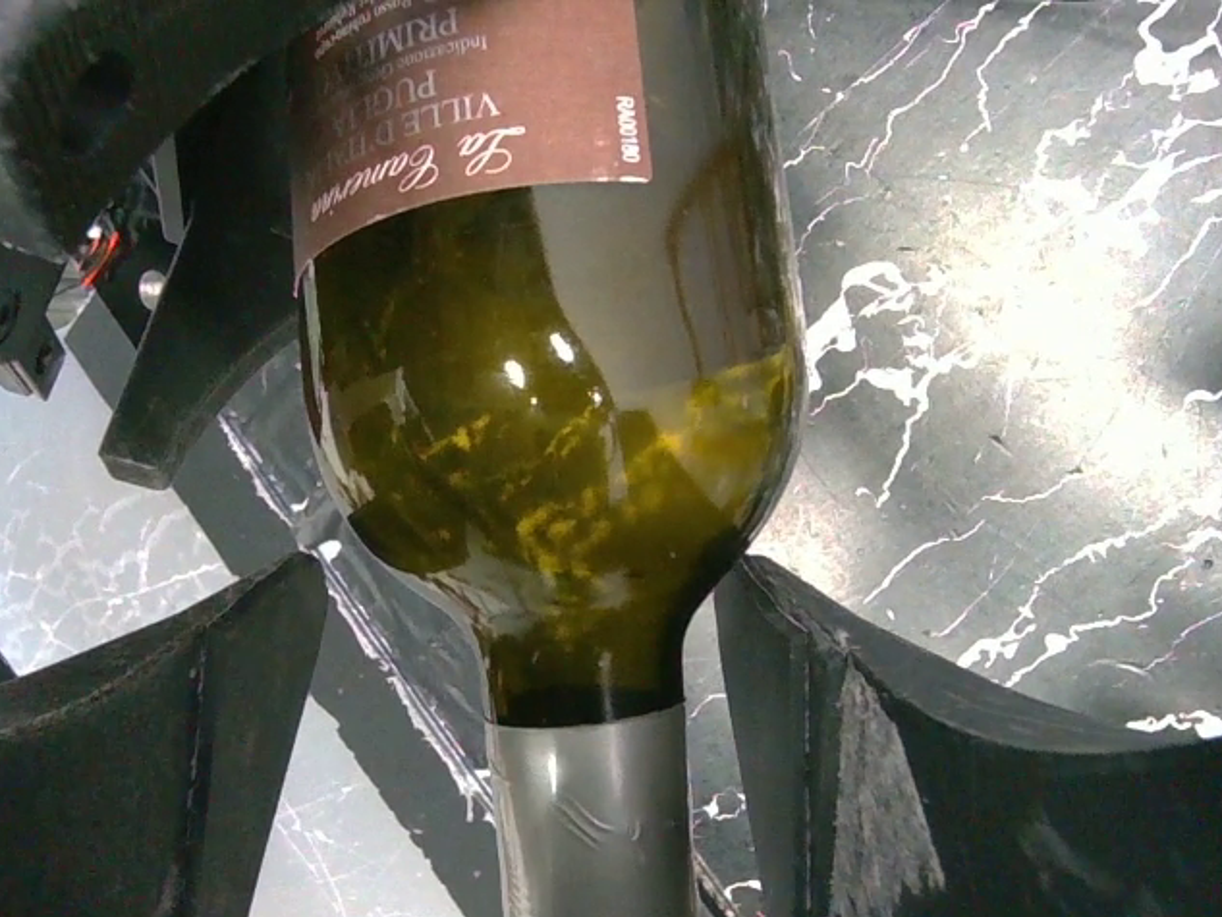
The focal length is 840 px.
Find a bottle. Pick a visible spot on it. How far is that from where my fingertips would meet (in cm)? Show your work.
Where the fingertips would meet: pixel (520, 571), depth ≈ 14.9 cm
Bottle: pixel (555, 375), depth ≈ 10.4 cm
Ahead = object depth - fingertip depth = 10.4 - 14.9 = -4.5 cm
Right of the fingertips ≈ 0.7 cm
Down from the fingertips ≈ -3.0 cm
Total distance = √(ahead² + right² + down²) = √((-4.5)² + 0.7² + (-3.0)²) = 5.5 cm
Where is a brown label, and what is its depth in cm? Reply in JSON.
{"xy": [464, 97], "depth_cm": 10.5}
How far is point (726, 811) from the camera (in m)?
0.36
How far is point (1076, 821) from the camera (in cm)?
5.1
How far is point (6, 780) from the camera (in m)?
0.06
